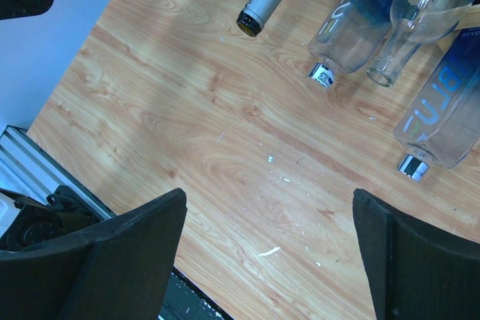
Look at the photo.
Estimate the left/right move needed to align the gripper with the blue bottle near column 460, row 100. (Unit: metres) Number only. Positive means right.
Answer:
+0.197
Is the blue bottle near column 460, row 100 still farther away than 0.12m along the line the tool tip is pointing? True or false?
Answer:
true
